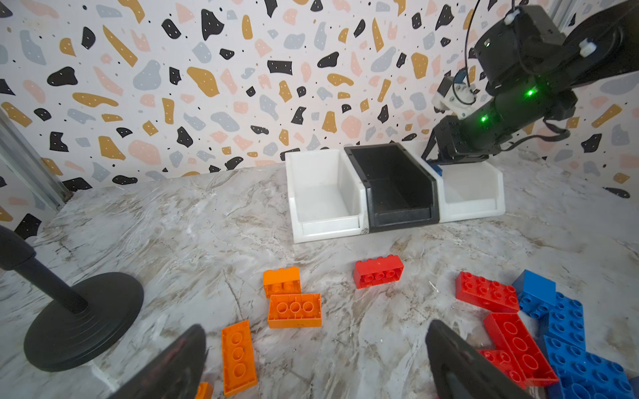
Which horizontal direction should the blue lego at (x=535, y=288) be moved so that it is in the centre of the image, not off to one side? Left.
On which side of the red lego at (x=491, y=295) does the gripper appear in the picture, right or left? Left.
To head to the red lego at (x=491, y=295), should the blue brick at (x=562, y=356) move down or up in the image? Up.
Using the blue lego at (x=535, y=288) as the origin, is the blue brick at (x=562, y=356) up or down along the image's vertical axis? Down.
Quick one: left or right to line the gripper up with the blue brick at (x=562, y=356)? Right.
